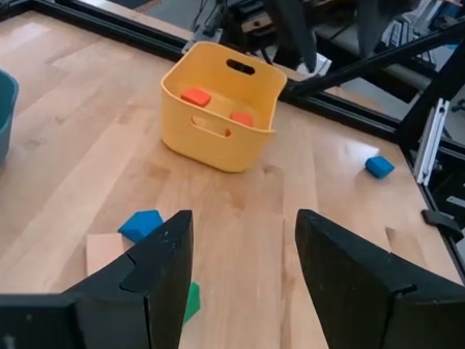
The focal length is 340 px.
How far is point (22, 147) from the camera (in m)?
0.34
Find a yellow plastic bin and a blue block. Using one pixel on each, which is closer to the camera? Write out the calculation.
Yellow plastic bin: pixel (242, 82), depth ≈ 52.5 cm
Blue block: pixel (145, 221), depth ≈ 30.0 cm
Compare the depths: 30.0 < 52.5
Closer: blue block
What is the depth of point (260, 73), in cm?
51.1
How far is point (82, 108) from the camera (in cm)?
42.1
